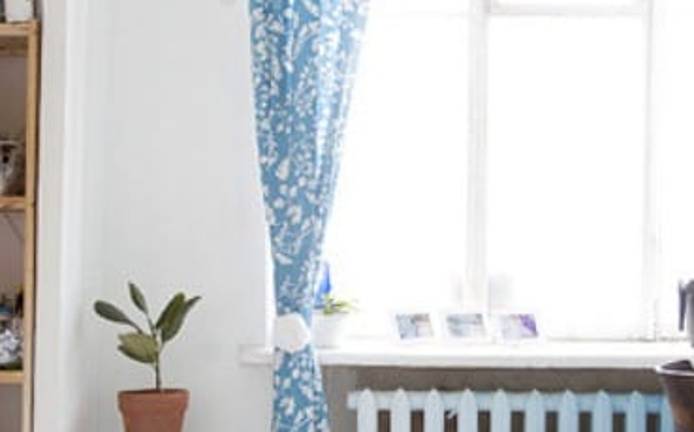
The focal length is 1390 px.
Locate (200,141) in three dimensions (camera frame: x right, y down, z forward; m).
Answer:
(-0.49, -0.25, 4.64)

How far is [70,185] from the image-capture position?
14.1 ft

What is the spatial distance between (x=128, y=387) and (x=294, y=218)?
804 millimetres

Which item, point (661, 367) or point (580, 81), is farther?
point (580, 81)

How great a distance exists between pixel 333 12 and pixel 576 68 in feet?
3.09

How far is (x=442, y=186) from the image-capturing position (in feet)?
16.2

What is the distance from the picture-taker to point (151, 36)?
465 cm

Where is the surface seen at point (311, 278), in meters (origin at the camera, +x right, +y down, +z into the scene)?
(-0.11, 0.20, 4.48)

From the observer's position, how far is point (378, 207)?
4923mm

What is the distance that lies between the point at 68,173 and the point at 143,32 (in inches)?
25.1

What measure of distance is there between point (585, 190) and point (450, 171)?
484 mm

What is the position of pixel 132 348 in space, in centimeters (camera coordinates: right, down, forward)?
(-65, 40, 425)

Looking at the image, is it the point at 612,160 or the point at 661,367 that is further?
the point at 612,160

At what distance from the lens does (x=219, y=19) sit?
15.2 feet

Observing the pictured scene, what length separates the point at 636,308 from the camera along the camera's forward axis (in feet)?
16.0

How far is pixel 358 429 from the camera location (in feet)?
15.3

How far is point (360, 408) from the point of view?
15.1 feet

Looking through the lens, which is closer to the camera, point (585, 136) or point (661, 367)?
point (661, 367)

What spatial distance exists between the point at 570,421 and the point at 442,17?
58.4 inches

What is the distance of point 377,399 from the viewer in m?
4.61

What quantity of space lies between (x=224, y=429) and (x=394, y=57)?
143 cm
